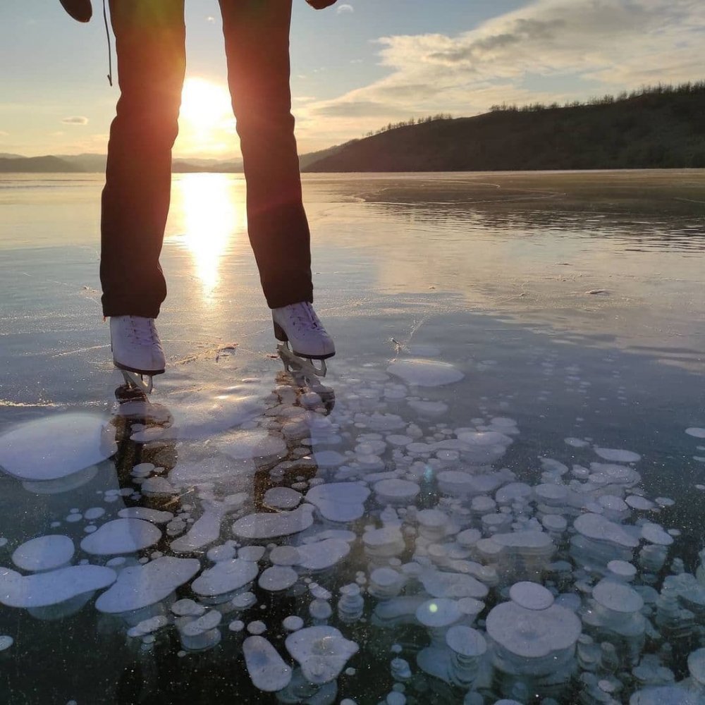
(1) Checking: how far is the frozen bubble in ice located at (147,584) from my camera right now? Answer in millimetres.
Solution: About 1070 millimetres.
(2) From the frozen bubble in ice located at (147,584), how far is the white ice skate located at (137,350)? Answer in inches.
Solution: Close to 23.3 inches.
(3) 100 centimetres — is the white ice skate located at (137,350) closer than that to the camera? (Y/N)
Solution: N
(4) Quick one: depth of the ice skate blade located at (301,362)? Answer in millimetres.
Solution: Roughly 1681 millimetres.
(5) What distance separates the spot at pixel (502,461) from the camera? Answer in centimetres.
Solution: 130.0 centimetres.
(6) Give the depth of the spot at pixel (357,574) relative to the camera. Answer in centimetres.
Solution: About 108.5 centimetres.
